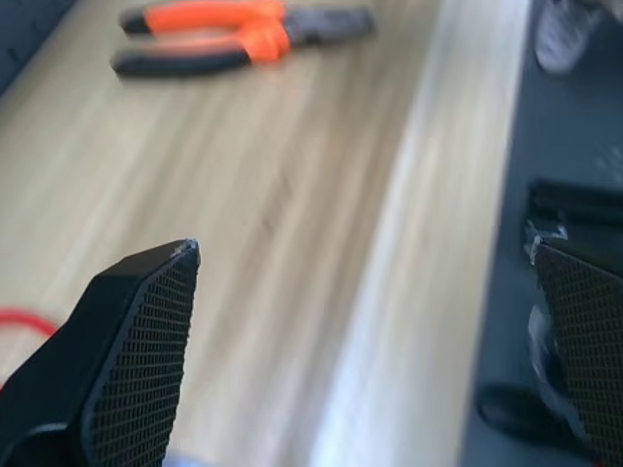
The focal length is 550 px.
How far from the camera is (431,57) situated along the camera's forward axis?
1.013ft

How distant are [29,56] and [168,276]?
0.977ft

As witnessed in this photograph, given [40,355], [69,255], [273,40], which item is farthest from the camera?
[273,40]

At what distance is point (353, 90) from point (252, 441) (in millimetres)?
186

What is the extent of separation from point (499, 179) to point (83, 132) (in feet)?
0.721

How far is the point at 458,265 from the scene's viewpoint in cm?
24.6

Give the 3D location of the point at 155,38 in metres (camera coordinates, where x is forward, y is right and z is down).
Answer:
(0.327, -0.094, -0.119)

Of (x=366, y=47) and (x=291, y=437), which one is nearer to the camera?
(x=291, y=437)

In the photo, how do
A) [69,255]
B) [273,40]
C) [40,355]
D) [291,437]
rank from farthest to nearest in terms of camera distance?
[273,40]
[69,255]
[291,437]
[40,355]

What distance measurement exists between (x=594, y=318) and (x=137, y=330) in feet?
0.220

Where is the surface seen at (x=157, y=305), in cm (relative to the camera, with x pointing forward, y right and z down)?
(8.1, -2.3, 1.0)

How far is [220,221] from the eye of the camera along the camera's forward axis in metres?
0.264

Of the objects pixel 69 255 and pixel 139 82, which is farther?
pixel 139 82

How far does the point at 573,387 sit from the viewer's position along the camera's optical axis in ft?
0.294

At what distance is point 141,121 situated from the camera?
0.974ft

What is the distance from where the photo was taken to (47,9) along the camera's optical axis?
12.72 inches

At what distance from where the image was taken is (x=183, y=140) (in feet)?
0.946

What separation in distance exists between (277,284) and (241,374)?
1.65 inches

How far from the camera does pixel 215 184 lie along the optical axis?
10.80 inches

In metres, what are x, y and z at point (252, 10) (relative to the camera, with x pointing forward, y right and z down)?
(0.319, -0.035, -0.133)

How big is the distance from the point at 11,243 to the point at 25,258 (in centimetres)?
1.2

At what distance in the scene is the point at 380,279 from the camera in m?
0.246
